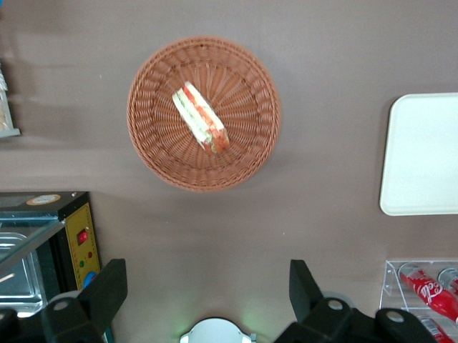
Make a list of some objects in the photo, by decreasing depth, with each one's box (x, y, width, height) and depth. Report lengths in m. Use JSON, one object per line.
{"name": "clear plastic bin", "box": [380, 260, 78, 82], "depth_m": 0.692}
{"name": "white rectangular tray", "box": [380, 93, 78, 123], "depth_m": 0.606}
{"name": "red soda bottle", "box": [399, 263, 59, 61], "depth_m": 0.595}
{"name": "brown wicker basket", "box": [127, 36, 154, 156], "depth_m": 0.557}
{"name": "wrapped sandwich", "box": [172, 81, 58, 73], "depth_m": 0.464}

